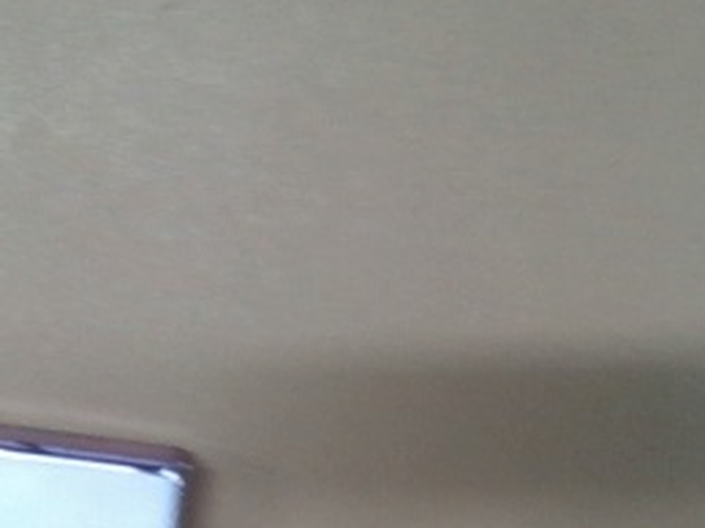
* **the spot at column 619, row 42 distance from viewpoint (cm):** 22
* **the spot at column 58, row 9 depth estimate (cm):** 22
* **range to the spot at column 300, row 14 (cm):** 22
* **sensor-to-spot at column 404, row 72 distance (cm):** 22
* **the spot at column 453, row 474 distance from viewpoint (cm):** 22
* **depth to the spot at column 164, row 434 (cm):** 22
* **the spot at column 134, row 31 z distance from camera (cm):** 22
